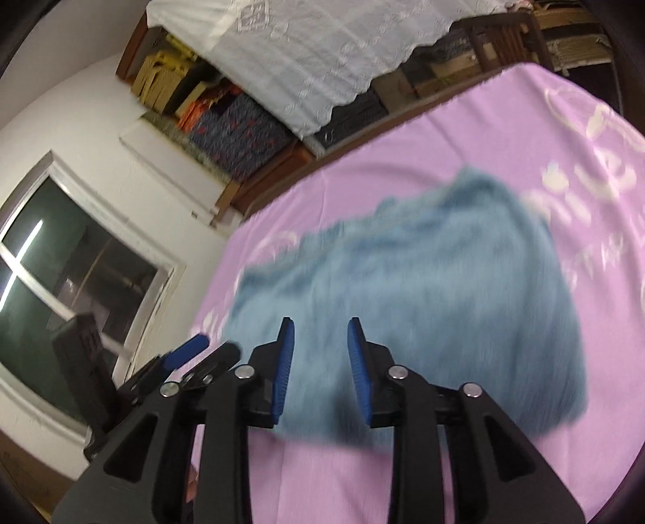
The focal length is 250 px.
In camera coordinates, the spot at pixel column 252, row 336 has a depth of 270 mm.
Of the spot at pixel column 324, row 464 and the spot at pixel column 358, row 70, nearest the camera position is the spot at pixel column 324, row 464.
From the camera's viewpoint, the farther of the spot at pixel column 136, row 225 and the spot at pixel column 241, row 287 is the spot at pixel column 136, row 225.
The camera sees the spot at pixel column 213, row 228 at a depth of 1401 mm.
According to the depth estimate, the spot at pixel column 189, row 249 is 1264 mm from the camera.
